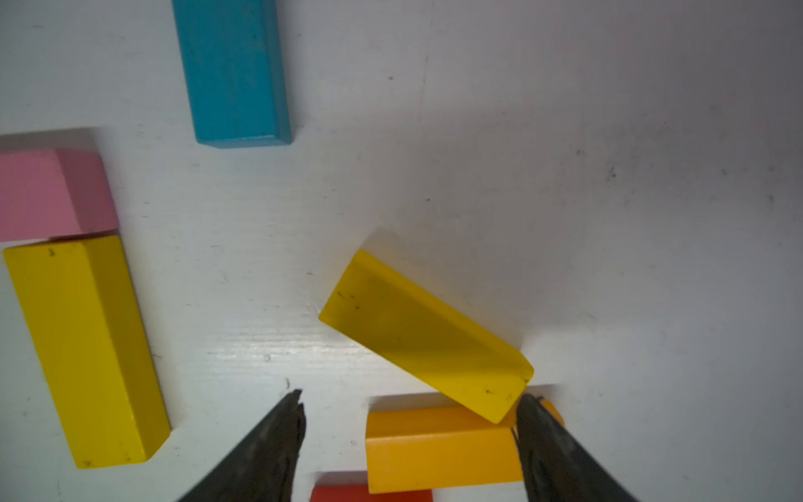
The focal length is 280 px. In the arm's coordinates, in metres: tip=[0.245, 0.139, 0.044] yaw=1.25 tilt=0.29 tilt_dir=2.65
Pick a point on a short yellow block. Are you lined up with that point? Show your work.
Short yellow block: at (427, 337)
Spot straight below the gripper: (398, 372)
Error right in the picture ≈ 0.011 m
Error up in the picture ≈ 0.014 m
Picture right, in the arm's axes = (cos(yaw), sin(yaw)) = (cos(1.25), sin(1.25)) = (0.315, 0.949)
Picture up, in the arm's axes = (-sin(yaw), cos(yaw)) = (-0.949, 0.315)
Move = error right × picture right + error up × picture up = 0.011 × (0.315, 0.949) + 0.014 × (-0.949, 0.315) = (-0.010, 0.015) m
Goal = tip + move = (0.245, 0.139) + (-0.010, 0.015) = (0.235, 0.154) m
Distance to move = √((-0.010)² + 0.015²) = 0.018 m
Lined up (within 0.02 m)? 0.018 < 0.02, so yes
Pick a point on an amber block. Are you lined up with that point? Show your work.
Amber block: at (438, 448)
Spot straight below the gripper: (398, 372)
Error right in the picture ≈ 0.017 m
Error up in the picture ≈ -0.036 m
Picture right, in the arm's axes = (cos(yaw), sin(yaw)) = (cos(1.25), sin(1.25)) = (0.315, 0.949)
Picture up, in the arm's axes = (-sin(yaw), cos(yaw)) = (-0.949, 0.315)
Move = error right × picture right + error up × picture up = 0.017 × (0.315, 0.949) + (-0.036) × (-0.949, 0.315) = (0.040, 0.005) m
Goal = tip + move = (0.245, 0.139) + (0.040, 0.005) = (0.285, 0.144) m
Distance to move = √(0.040² + 0.005²) = 0.040 m
Lined up (within 0.02 m)? 0.040 ≥ 0.02, so no
